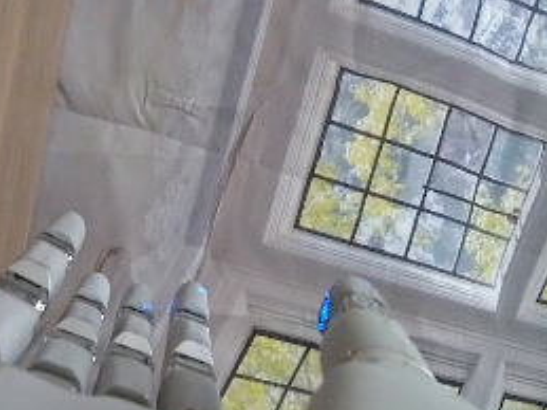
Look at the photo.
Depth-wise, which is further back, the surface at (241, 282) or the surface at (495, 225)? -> The surface at (495, 225)
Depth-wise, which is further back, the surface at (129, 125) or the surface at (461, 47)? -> The surface at (461, 47)
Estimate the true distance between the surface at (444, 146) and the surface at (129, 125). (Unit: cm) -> 34.9 centimetres
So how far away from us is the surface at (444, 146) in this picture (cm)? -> 60.1 centimetres
